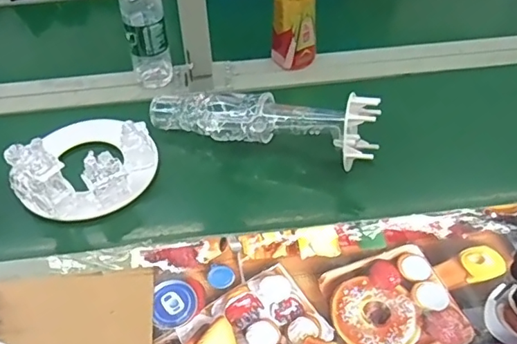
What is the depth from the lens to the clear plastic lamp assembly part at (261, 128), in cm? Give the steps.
Opposite edges: (148, 113), (381, 113)
Real size parallel to the image plane ~ 33.4 cm
Apparent size = 381 - 148 = 233 px
Focal length ~ 530 px
Distance from the camera = focal length * real size / apparent size = 530 * 33.4 / 233 = 76.0 cm
